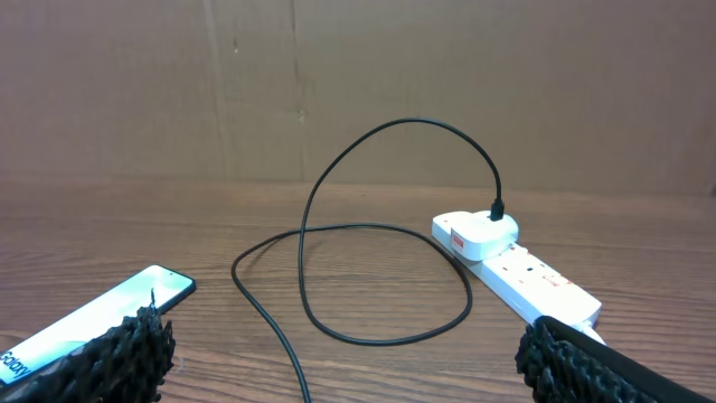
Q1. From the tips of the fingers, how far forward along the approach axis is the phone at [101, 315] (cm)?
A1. 19.8

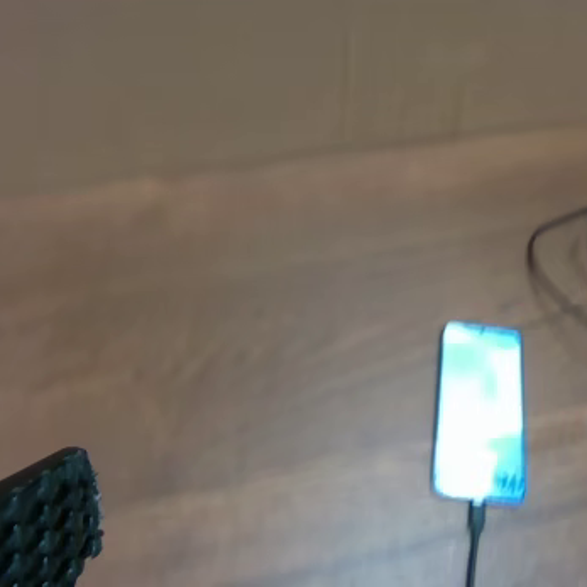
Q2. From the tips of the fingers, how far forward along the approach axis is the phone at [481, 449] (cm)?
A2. 28.3

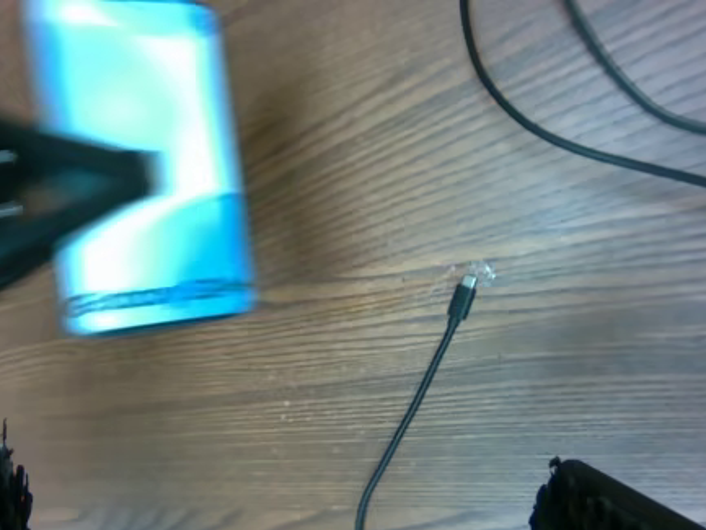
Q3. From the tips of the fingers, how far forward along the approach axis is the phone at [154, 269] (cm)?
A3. 13.6

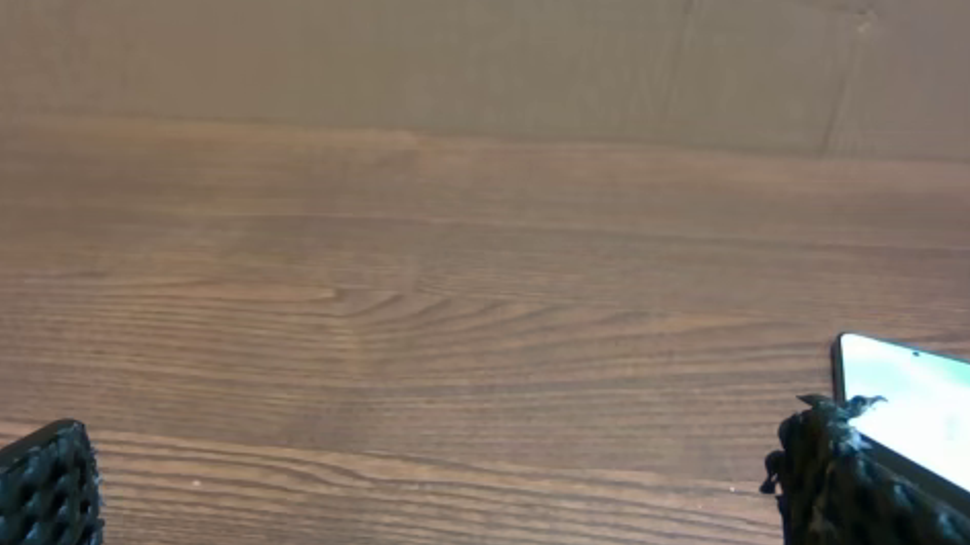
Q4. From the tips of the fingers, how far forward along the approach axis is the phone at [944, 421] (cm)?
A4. 17.0

